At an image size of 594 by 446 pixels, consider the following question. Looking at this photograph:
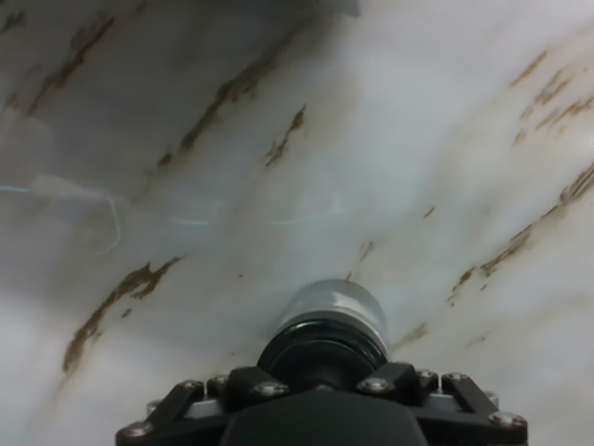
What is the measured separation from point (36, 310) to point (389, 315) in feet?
0.76

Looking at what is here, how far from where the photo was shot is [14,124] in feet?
1.24

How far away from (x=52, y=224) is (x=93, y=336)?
7.8cm

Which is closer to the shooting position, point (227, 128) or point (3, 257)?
point (227, 128)

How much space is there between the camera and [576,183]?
333mm

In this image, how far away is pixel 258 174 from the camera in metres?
0.36

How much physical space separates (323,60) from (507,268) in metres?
0.17

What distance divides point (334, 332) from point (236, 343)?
142 mm

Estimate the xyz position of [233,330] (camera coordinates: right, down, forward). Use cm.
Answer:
(-4.1, 7.0, 36.8)

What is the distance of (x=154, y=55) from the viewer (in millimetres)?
362

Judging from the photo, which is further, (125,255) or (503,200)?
(125,255)

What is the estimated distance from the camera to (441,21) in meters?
0.34

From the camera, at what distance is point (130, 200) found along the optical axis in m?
0.37

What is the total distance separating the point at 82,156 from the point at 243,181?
0.11 m

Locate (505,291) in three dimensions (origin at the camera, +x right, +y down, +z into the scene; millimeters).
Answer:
(130, 43, 344)

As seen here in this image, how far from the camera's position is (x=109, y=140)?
37.0cm

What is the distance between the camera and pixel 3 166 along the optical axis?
0.38m

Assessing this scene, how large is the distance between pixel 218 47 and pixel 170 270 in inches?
5.75

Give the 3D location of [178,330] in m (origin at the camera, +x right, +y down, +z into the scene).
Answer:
(-0.077, 0.070, 0.373)

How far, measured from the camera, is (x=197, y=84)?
1.182ft

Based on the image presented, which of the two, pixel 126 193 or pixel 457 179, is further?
pixel 126 193
